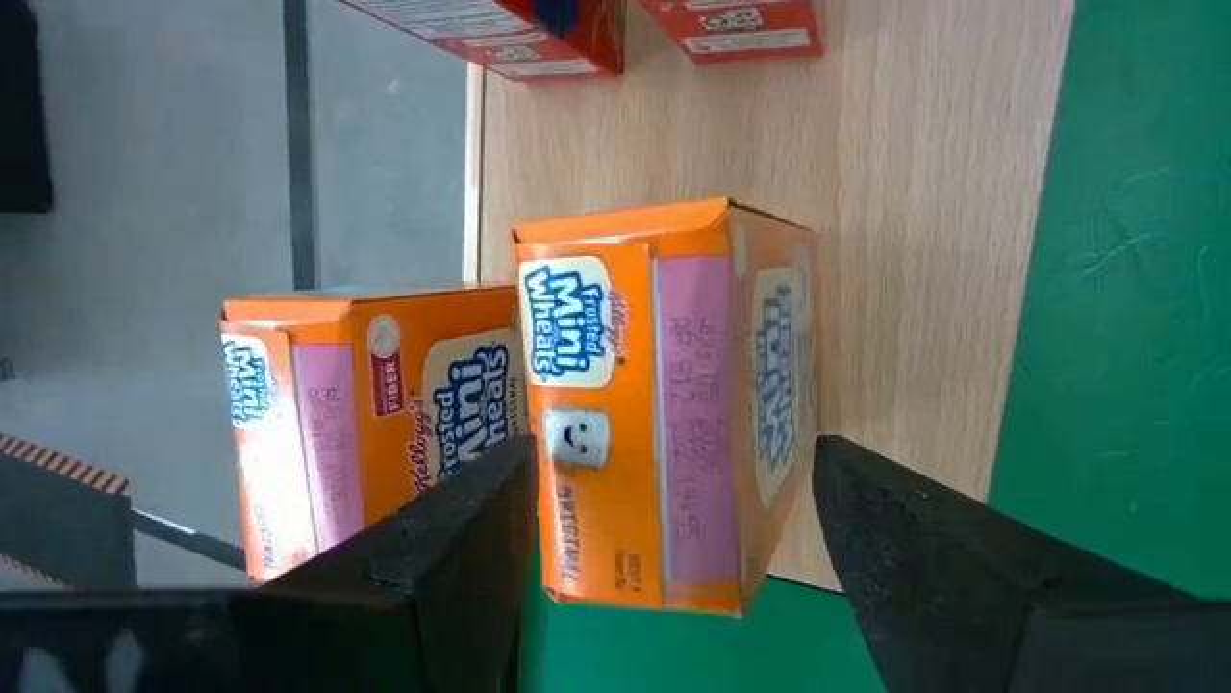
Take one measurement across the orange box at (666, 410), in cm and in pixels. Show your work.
True size ≈ 6.7 cm
Edge pixels: (666, 206), (666, 607)
Size in pixels = 607 - 206 = 401 px
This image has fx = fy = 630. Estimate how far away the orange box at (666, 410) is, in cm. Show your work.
Distance from the camera = focal length × true size / size in pixels = 630 × 6.7 / 401 = 10.5 cm
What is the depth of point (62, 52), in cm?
172.8
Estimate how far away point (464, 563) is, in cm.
7.0
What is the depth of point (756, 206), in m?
0.213
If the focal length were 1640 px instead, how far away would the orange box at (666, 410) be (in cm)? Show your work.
Distance from the camera = focal length × true size / size in pixels = 1640 × 6.7 / 401 = 27.4 cm
